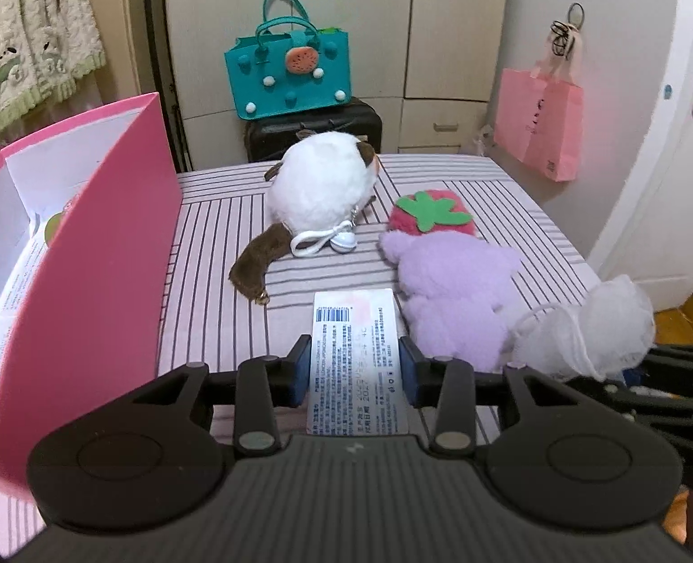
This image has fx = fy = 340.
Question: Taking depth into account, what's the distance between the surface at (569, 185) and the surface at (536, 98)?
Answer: about 260 mm

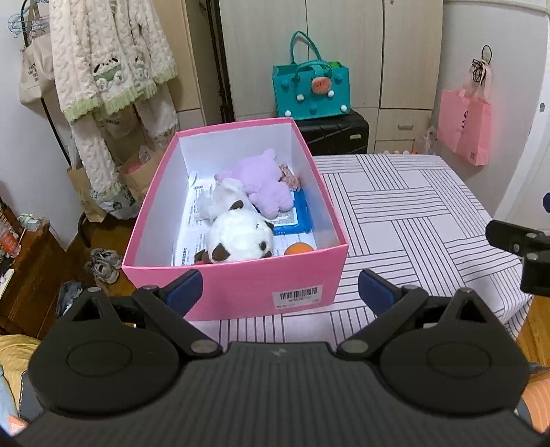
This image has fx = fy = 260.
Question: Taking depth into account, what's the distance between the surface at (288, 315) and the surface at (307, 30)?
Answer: about 1066 mm

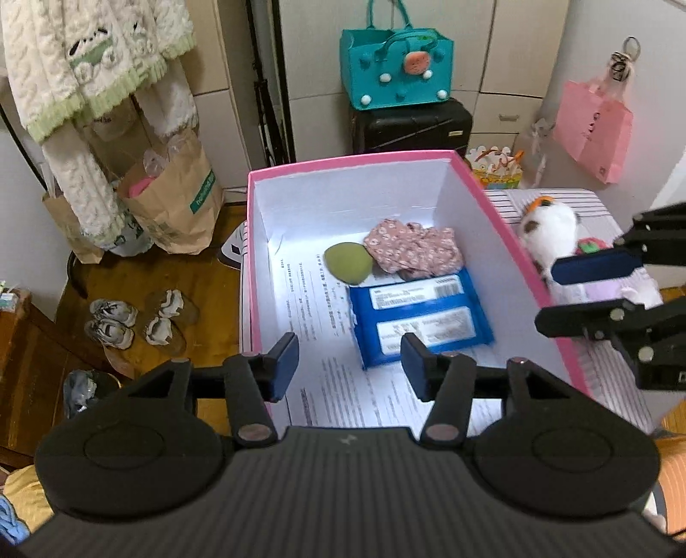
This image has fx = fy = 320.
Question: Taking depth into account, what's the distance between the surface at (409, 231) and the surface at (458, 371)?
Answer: about 227 mm

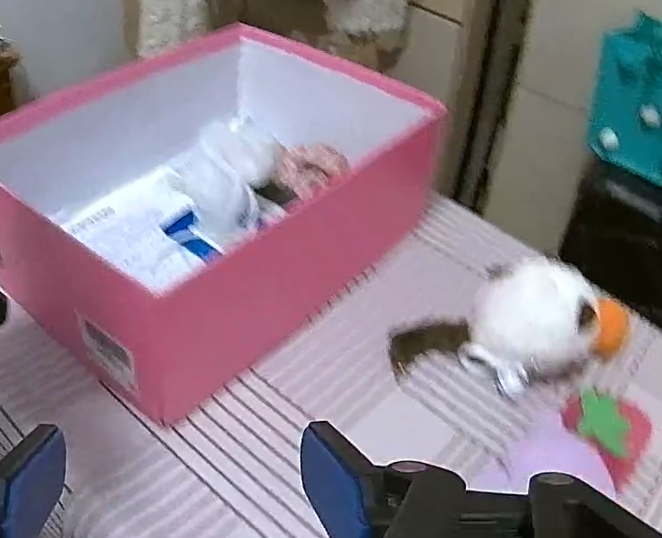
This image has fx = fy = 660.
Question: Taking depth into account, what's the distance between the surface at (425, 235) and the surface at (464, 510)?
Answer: about 459 mm

